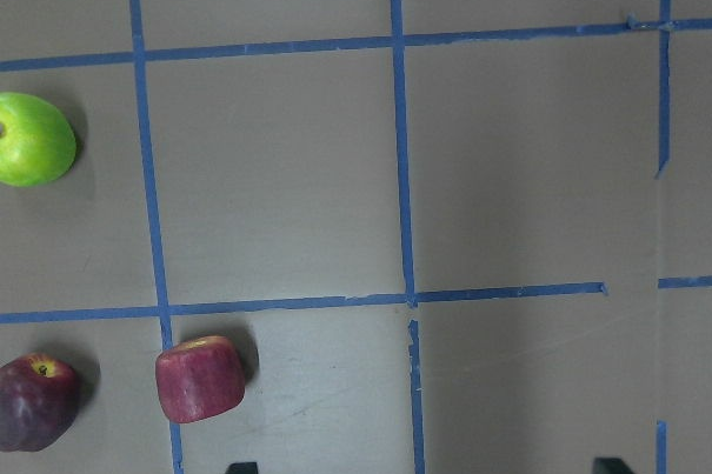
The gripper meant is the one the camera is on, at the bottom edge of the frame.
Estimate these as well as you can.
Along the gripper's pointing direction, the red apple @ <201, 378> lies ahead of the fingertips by 30.2 cm.
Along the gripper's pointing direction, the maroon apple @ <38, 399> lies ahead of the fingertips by 30.8 cm.
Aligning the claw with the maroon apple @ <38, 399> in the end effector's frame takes 31.5 cm left and 8.6 cm down.
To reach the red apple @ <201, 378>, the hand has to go left.
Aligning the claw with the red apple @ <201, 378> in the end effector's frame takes 16.8 cm left and 6.5 cm down.
